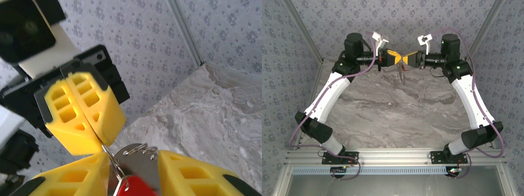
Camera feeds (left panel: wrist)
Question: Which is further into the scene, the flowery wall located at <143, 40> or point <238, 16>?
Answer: the flowery wall located at <143, 40>

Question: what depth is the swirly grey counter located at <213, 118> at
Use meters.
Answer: 0.584 m

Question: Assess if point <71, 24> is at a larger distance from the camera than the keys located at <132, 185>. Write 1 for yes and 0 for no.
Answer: 1

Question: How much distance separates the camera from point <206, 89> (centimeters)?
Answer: 70.0 cm

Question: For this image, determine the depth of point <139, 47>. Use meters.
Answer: 0.753 m

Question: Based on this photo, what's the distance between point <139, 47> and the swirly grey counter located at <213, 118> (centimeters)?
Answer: 44.2 cm

